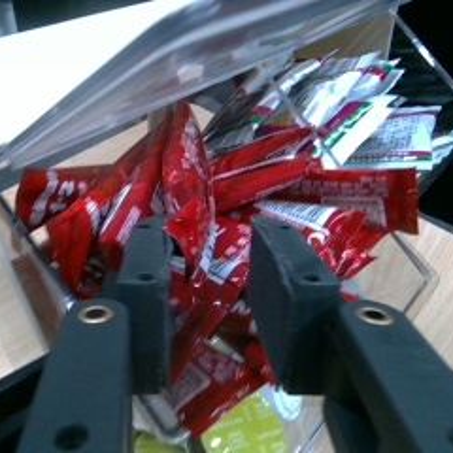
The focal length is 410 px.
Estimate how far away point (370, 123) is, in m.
0.195
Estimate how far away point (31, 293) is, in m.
0.125
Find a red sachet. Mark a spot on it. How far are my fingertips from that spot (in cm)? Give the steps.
Where the fingertips would meet: at (207, 250), depth ~ 11.2 cm
Red sachet: at (374, 191), depth ~ 15.3 cm
Forward = object depth - fingertip depth = 15.3 - 11.2 = 4.1 cm
Right of the fingertips ~ 6.7 cm
Down from the fingertips ~ -2.0 cm
Straight-line distance = sqrt(forward**2 + right**2 + down**2) = sqrt(4.1**2 + 6.7**2 + (-2.0)**2) = 8.1 cm
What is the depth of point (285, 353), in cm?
7.6
